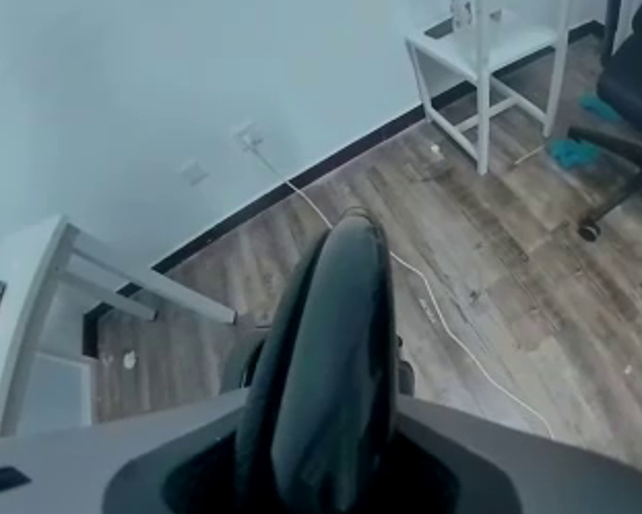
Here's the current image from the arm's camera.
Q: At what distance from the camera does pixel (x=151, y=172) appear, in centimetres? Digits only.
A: 107.1
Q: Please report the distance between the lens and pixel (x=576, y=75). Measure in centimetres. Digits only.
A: 105.9
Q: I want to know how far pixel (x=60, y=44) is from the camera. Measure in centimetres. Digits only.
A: 61.0
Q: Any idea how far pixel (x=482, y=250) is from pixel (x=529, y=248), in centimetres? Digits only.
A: 16.0
